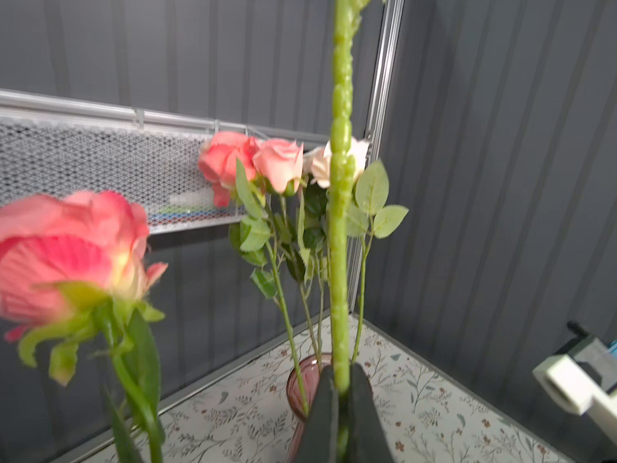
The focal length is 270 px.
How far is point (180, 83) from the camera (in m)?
0.393
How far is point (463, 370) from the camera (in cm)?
67.9
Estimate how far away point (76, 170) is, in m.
0.302
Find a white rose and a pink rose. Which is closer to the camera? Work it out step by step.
White rose: pixel (320, 156), depth ≈ 32.0 cm
Pink rose: pixel (279, 156), depth ≈ 29.0 cm
Depths: 29.0 < 32.0
Closer to the camera: pink rose
